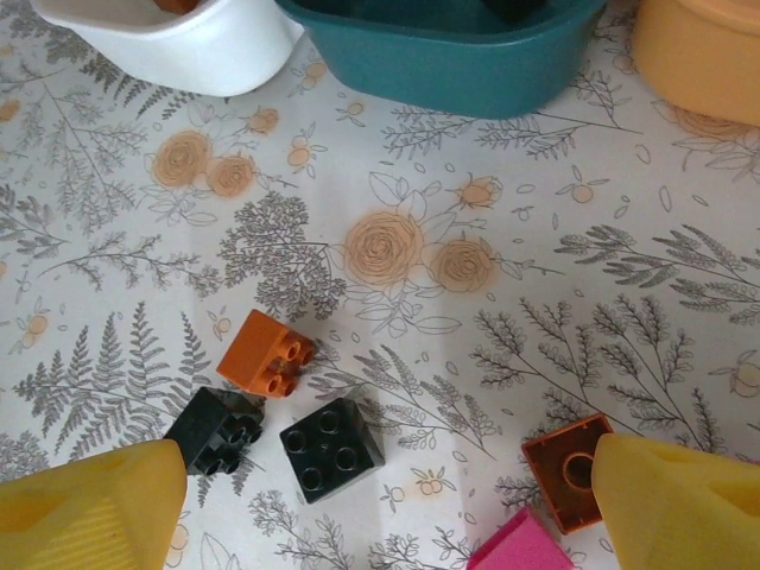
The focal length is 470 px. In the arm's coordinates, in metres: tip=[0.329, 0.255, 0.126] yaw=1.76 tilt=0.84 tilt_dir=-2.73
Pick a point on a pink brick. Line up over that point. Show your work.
Pink brick: pixel (520, 545)
Spot straight below the gripper: (452, 463)
Offset right in the picture ≈ 0.024 m
Offset up in the picture ≈ -0.026 m
Picture right, in the arm's axes = (cos(yaw), sin(yaw)) = (cos(1.76), sin(1.76)) = (-0.188, 0.982)
Picture up, in the arm's axes = (-sin(yaw), cos(yaw)) = (-0.982, -0.188)
Move = offset right × picture right + offset up × picture up = 0.024 × (-0.188, 0.982) + (-0.026) × (-0.982, -0.188) = (0.021, 0.028) m
Goal = tip + move = (0.329, 0.255) + (0.021, 0.028) = (0.350, 0.283) m
Length of the move = √(0.021² + 0.028²) = 0.035 m
Lined up already (within 0.02 m)? 0.035 ≥ 0.02, so no
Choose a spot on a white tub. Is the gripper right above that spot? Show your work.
White tub: pixel (222, 50)
Spot straight below the gripper: (452, 463)
Offset right in the picture ≈ -0.099 m
Offset up in the picture ≈ 0.204 m
Picture right, in the arm's axes = (cos(yaw), sin(yaw)) = (cos(1.76), sin(1.76)) = (-0.188, 0.982)
Picture up, in the arm's axes = (-sin(yaw), cos(yaw)) = (-0.982, -0.188)
Move = offset right × picture right + offset up × picture up = -0.099 × (-0.188, 0.982) + 0.204 × (-0.982, -0.188) = (-0.182, -0.136) m
Goal = tip + move = (0.329, 0.255) + (-0.182, -0.136) = (0.147, 0.119) m
Length of the move = √((-0.182)² + (-0.136)²) = 0.227 m
Lined up (within 0.02 m)? 0.227 ≥ 0.02, so no
